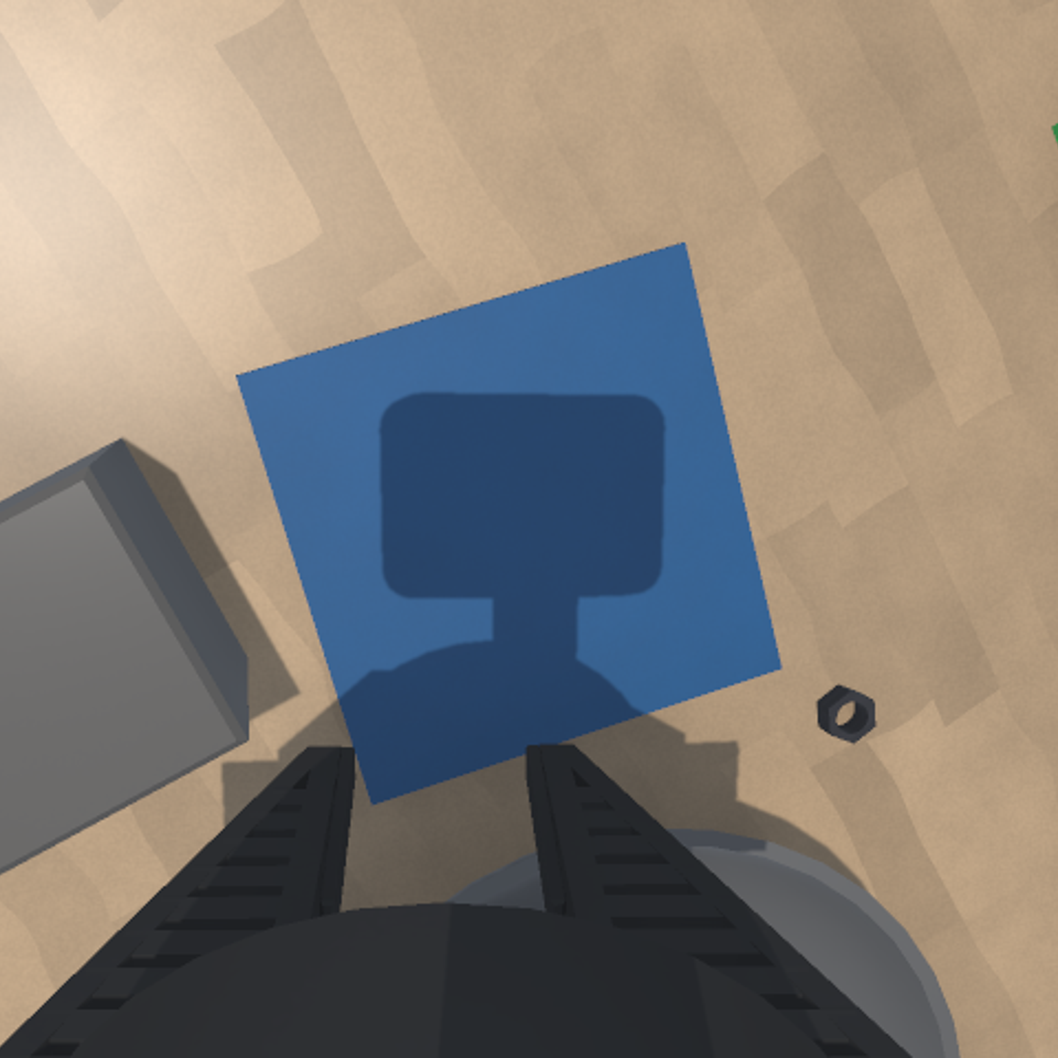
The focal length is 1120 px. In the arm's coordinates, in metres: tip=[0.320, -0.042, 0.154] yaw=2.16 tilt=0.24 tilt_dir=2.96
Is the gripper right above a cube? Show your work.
Cube: pixel (36, 664)
Going straight down, the gripper lands at: (375, 619)
Gap right in the picture ≈ -0.053 m
Gap up in the picture ≈ 0.008 m, after correcting for the viewing angle (in raw pixels, the point is below the landing spot)
Picture right, in the arm's axes = (cos(yaw), sin(yaw)) = (cos(2.16), sin(2.16)) = (-0.556, 0.831)
Picture up, in the arm's axes = (-sin(yaw), cos(yaw)) = (-0.831, -0.556)
Move = gap right * picture right + gap up * picture up = -0.053 * (-0.556, 0.831) + 0.008 * (-0.831, -0.556) = (0.023, -0.048) m
Target = tip + move = (0.320, -0.042) + (0.023, -0.048) = (0.343, -0.090) m
Distance to move = sqrt(0.023^2 + (-0.048)^2) = 0.053 m
Lined up (within 0.02 m)? 0.053 >= 0.02, so no
